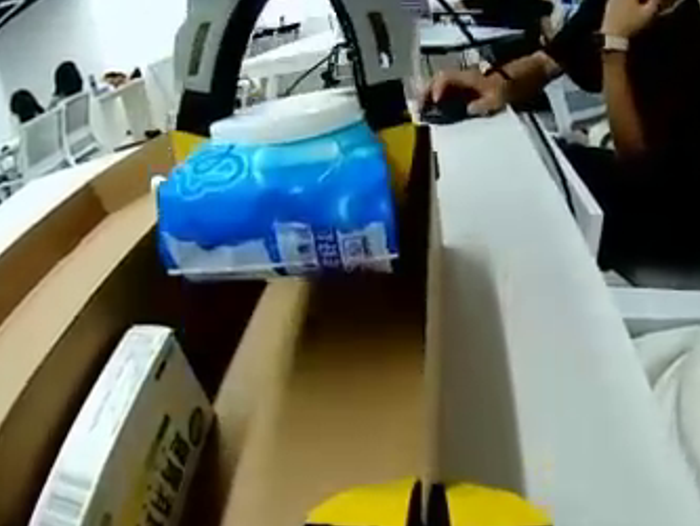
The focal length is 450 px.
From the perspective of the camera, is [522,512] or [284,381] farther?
[284,381]

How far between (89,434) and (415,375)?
0.163m

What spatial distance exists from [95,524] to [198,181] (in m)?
0.138

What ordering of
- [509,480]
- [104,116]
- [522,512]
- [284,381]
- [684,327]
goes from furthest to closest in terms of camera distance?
[104,116] > [684,327] > [284,381] > [509,480] > [522,512]

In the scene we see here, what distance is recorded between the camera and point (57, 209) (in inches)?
12.67

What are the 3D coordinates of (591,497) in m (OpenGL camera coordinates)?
(0.101, -0.101, -0.150)

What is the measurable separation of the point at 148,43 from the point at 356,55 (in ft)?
16.940

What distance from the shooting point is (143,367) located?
0.175m

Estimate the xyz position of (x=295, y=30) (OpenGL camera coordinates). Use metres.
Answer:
(-0.593, 2.233, -3.849)

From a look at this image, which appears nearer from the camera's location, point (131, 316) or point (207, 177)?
point (207, 177)

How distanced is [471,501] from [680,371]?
270 millimetres

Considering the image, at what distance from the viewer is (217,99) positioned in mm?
206

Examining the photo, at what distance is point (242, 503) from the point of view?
0.180 m

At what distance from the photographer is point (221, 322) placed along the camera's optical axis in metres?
0.286

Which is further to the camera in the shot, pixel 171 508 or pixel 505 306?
pixel 505 306

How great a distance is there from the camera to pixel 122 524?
13.4cm

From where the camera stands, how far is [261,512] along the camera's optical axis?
0.175 meters

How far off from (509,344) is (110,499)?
21.8 cm

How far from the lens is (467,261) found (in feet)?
1.029

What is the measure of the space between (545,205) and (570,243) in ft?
0.220

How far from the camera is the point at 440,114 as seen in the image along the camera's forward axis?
61.1cm

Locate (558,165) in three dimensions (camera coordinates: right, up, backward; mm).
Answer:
(254, 125, -497)

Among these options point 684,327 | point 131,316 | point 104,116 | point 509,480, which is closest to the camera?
point 509,480
